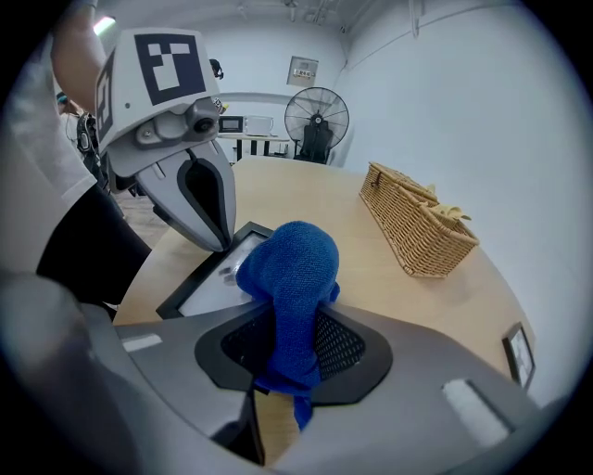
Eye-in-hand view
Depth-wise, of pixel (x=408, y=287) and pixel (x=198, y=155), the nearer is pixel (x=198, y=155).
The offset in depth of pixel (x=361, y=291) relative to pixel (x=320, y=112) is -134.5 centimeters.
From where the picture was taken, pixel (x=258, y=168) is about 43.2 centimeters away.
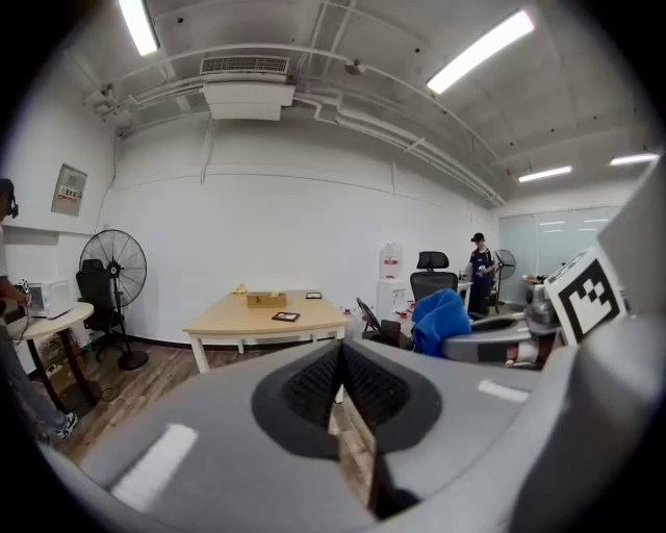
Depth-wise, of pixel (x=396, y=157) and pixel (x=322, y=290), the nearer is pixel (x=322, y=290).
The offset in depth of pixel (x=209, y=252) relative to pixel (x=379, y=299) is -68.8 centimeters.
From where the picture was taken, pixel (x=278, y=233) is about 172.7 centimeters away.
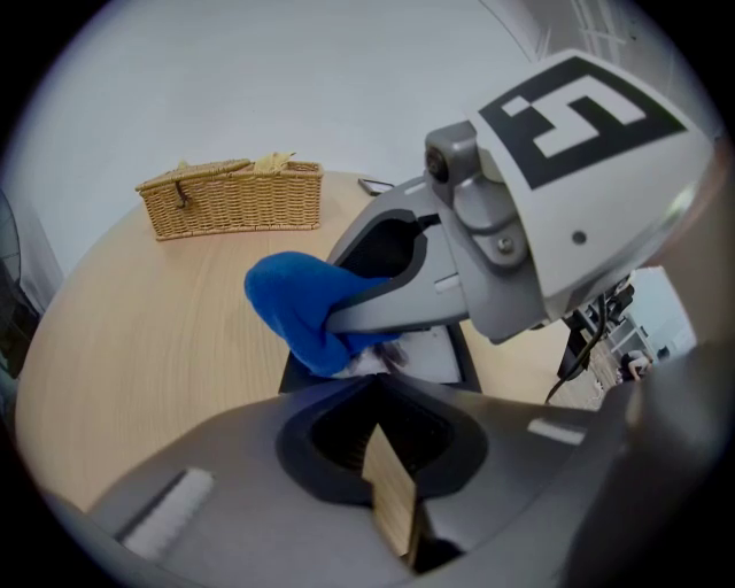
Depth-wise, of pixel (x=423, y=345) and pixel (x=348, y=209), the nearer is pixel (x=423, y=345).
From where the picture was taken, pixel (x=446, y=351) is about 14.2 centimeters away.
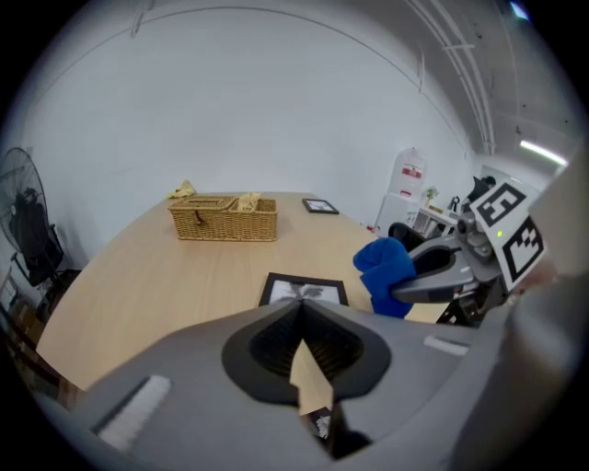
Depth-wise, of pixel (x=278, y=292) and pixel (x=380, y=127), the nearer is pixel (x=278, y=292).
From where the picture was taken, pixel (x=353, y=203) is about 122.5 centimeters away.
